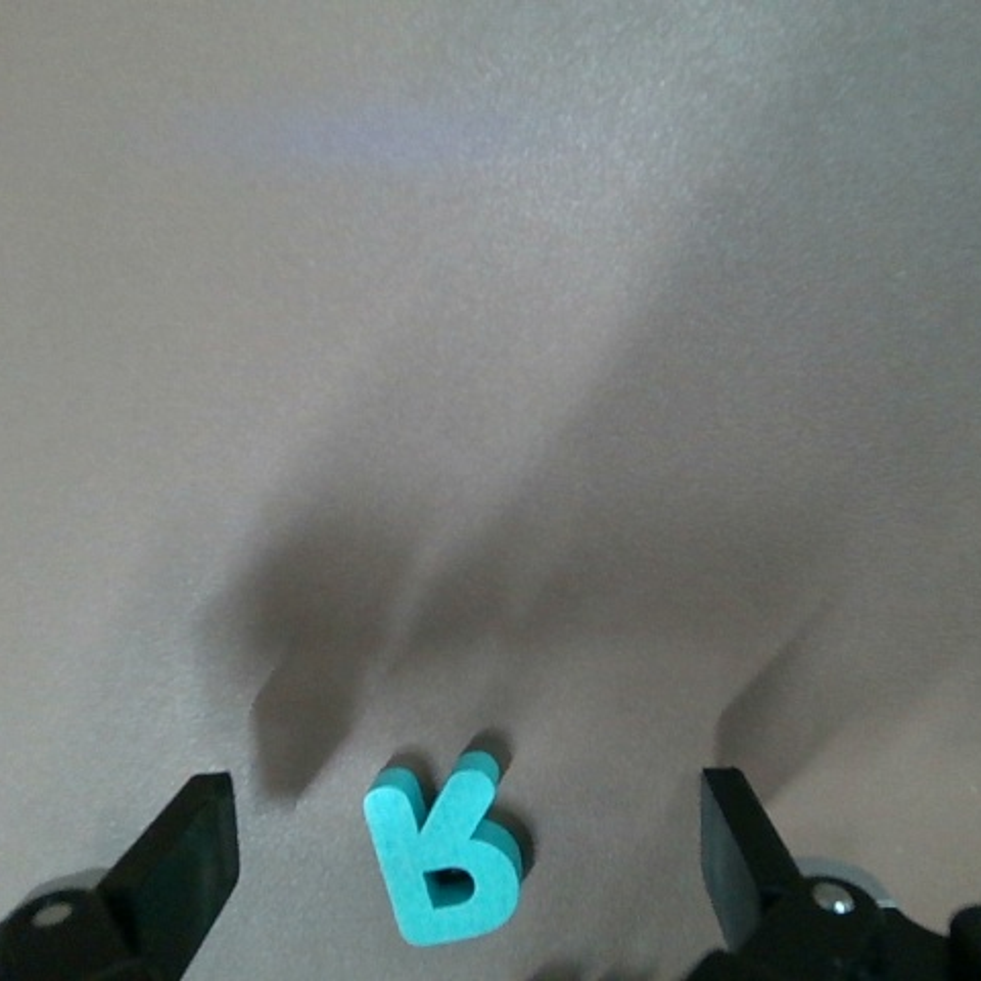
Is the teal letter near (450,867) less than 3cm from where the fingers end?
yep
